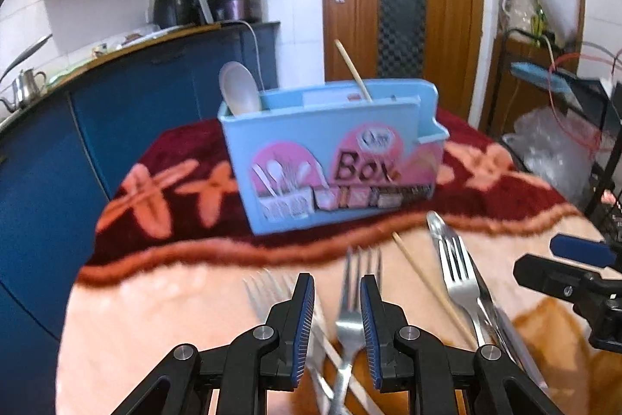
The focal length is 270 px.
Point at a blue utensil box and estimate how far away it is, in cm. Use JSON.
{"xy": [333, 159], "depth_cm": 19.7}
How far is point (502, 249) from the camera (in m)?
0.20
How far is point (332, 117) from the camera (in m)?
0.17
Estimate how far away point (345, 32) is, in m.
1.15
